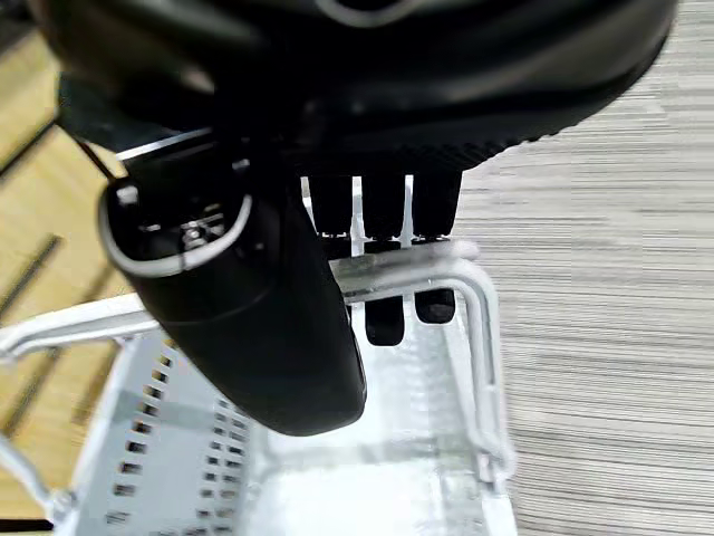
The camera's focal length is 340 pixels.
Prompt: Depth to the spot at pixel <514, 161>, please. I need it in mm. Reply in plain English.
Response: Relative to the camera, the spot at pixel <514, 161> sits at a depth of 942 millimeters.

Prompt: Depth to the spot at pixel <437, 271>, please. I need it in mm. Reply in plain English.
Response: Relative to the camera, the spot at pixel <437, 271> sits at a depth of 104 millimeters.

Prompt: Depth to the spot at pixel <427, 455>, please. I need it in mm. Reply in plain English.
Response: Relative to the camera, the spot at pixel <427, 455> sits at a depth of 351 millimeters.

